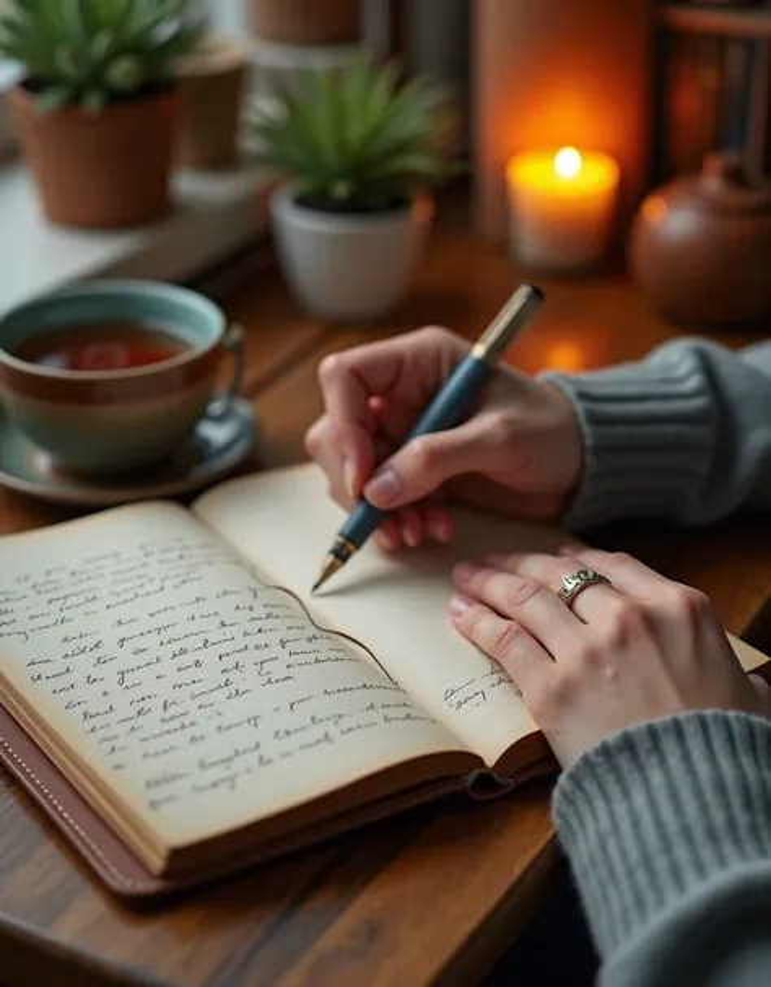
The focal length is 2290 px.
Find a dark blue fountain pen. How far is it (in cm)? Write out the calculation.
Pixel: (443, 415)
Endpoints: (313, 591), (534, 288)
Size in pixels = √((534 − 313)² + (591 − 288)²) = 375 px
Physical size ≈ 15.9 cm
Distance = focal length × physical size / size in pixels = 2290 × 15.9 / 375 = 97.1 cm
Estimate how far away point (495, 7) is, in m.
1.231
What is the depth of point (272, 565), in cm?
94.9
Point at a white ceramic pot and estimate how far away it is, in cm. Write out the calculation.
Pixel: (348, 256)
Endpoints: (278, 252), (418, 259)
Size in pixels = √((418 − 278)² + (259 − 252)²) = 140 px
Physical size ≈ 7.2 cm
Distance = focal length × physical size / size in pixels = 2290 × 7.2 / 140 = 117.8 cm
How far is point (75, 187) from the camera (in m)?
1.188
